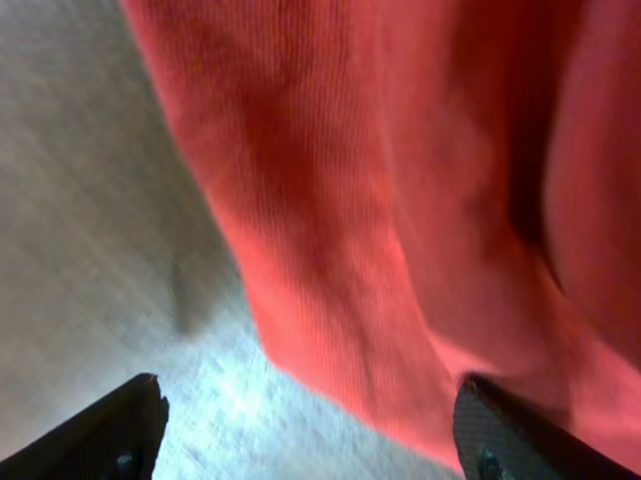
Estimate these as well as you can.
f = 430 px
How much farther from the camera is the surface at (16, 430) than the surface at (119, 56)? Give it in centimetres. 3.6
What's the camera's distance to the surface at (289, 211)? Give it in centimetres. 8.7
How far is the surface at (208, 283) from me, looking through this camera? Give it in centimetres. 10.2
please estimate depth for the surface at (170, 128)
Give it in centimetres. 8.7
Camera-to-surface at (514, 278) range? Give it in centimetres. 8.4
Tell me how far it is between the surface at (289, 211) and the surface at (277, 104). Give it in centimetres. 2.1
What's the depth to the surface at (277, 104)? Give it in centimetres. 8.0
